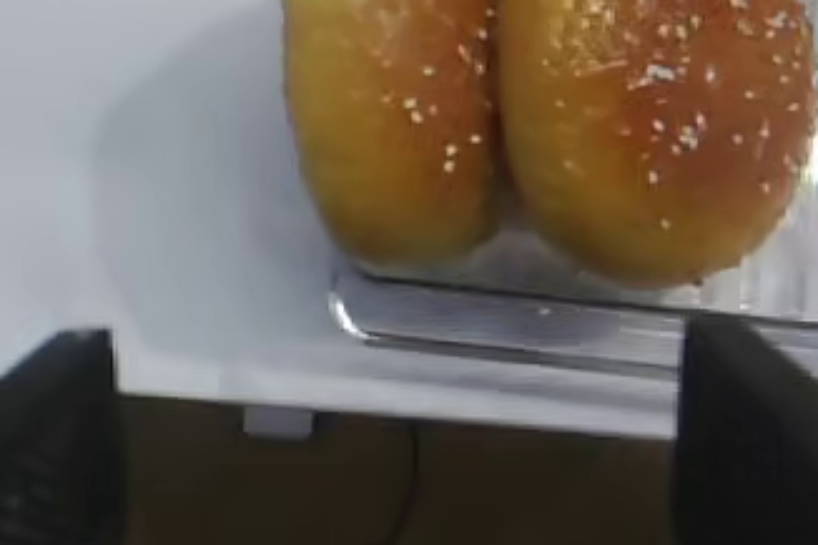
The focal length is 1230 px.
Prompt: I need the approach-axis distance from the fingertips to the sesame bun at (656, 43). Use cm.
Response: approximately 13.3 centimetres

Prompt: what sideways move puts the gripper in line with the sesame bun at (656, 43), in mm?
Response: 55 millimetres to the right

